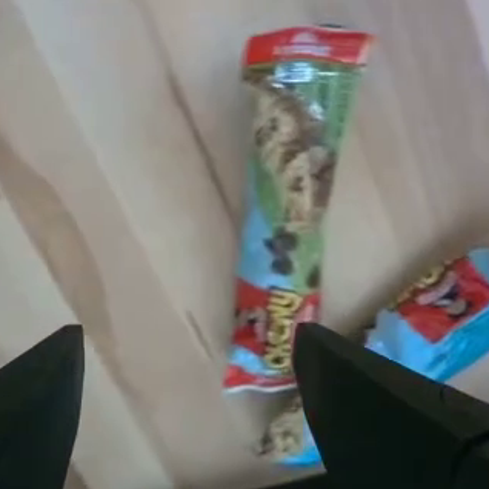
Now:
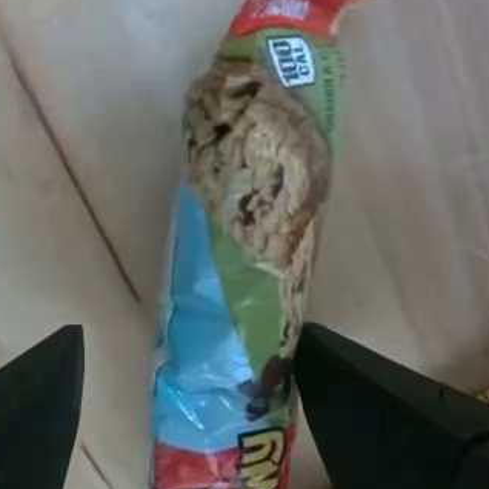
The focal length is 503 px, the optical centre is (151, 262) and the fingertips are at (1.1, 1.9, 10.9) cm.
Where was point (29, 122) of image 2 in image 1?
[175, 111]
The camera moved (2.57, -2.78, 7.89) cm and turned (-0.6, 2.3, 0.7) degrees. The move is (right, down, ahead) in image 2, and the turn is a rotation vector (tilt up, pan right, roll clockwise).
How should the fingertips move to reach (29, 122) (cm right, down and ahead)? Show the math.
Match in image 1: (175, 111)
Lens distortion: small
Without the rotation = (175, 111) rotated by (0.6, -2.3, -0.7) degrees = (153, 105)
Disparity in x = 153 − 29 = 124 px
Pixels from centre = 153 − 151 = 2 px
Depth = (focal length × move right − pixels from centre × move ahead) / disparity = (503 × 2.57 − 2 × 7.89) / 124 = (1292.71 − 15.78) / 124 = 1276.93 / 124 = 10.3 cm
Right of the camera = (x − centre x) × depth / focal length = (29 − 151) × 10.3 / 503 = -2.5 cm
Down from the camera = (y − centre y) × depth / focal length = (122 − 262) × 10.3 / 503 = -2.9 cm
Offset = (right, down, depth) − fingertips = (-2.5, -2.9, 10.3) − (1.1, 1.9, 10.9) = (-3.6, -4.8, -0.6) cm
If I closed now, would that point be between the fingertips? no
